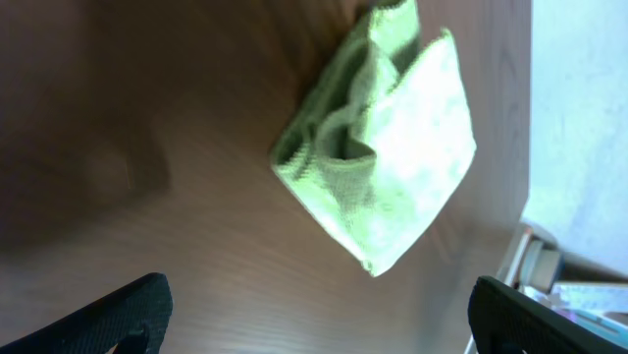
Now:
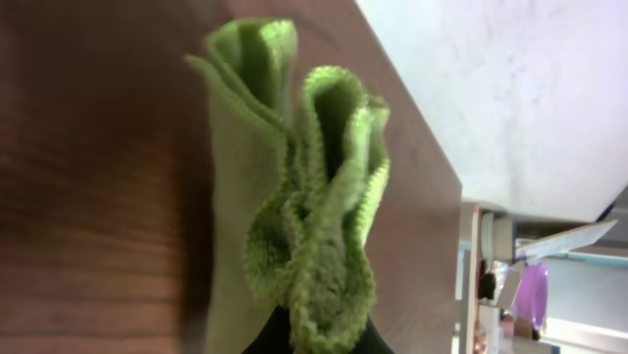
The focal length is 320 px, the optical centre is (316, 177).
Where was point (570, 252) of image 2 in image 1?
[604, 316]
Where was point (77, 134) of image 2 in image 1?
out of view
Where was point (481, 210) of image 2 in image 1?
[532, 235]
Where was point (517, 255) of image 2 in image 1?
[553, 289]
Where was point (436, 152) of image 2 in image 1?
[524, 149]
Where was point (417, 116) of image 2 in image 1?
[526, 106]
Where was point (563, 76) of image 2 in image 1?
out of view
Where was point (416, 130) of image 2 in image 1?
[522, 117]
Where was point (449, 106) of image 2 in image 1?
[556, 108]
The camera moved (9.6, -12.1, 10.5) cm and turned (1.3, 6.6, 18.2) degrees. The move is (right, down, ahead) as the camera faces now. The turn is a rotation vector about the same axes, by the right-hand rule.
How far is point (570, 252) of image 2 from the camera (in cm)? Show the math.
Match in image 1: (604, 316)
Lens distortion: small
With the camera's turn undone = (604, 316) rotated by (-1.3, -6.6, -18.2) degrees = (572, 228)
Shift in y = 228 - 252 = -24 px
Pixels from centre = 228 - 177 = 51 px
Depth = (focal length × move down - pixels from centre × move ahead) / shift = (320 × (-12.1) - 51 × 10.5) / (-24) = (-3872 - 535.5) / (-24) = -4407.5 / (-24) = 183.6 cm
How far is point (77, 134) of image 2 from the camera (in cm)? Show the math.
Match in image 1: out of view, so can't triangulate
Estimated depth ≈ 12.3 cm
